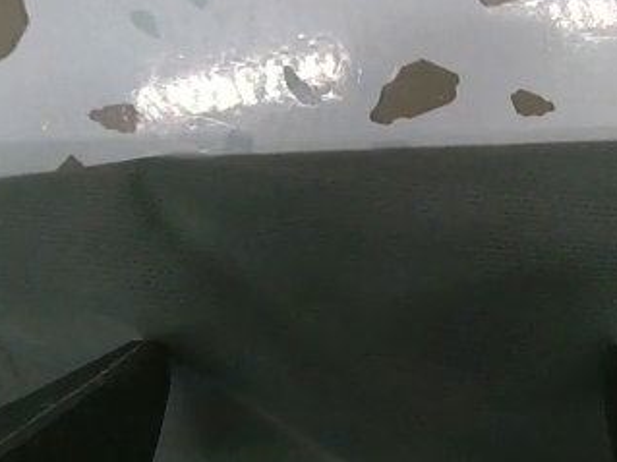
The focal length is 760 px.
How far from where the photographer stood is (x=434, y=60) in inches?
5.94

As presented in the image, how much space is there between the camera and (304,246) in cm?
15.5

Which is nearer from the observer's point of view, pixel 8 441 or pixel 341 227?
pixel 8 441

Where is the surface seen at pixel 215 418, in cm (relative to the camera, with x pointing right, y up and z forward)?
(-2.0, -4.2, 17.1)

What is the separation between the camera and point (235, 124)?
0.536 ft

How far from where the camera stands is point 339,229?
0.15 m

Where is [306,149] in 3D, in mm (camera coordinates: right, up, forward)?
(0, 17, 161)

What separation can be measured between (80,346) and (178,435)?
0.095 feet

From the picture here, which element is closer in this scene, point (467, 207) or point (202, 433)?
point (467, 207)

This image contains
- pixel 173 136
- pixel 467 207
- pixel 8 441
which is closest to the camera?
pixel 8 441

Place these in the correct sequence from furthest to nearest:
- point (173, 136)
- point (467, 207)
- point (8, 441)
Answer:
point (173, 136)
point (467, 207)
point (8, 441)

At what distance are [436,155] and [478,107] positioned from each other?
0.01 m

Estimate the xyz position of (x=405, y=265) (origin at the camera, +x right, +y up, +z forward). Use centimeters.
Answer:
(2.0, -0.7, 15.2)

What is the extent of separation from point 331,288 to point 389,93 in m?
0.04

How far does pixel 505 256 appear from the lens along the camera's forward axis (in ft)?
0.48

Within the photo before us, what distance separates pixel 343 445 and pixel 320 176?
0.193 ft

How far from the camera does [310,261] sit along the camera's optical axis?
0.16 m

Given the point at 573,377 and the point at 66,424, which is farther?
the point at 573,377

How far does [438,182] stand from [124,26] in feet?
0.24

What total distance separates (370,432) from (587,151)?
7.4cm

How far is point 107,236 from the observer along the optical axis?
16.1 cm

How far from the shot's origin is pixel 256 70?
16.0 centimetres

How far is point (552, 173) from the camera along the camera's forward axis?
0.14 metres
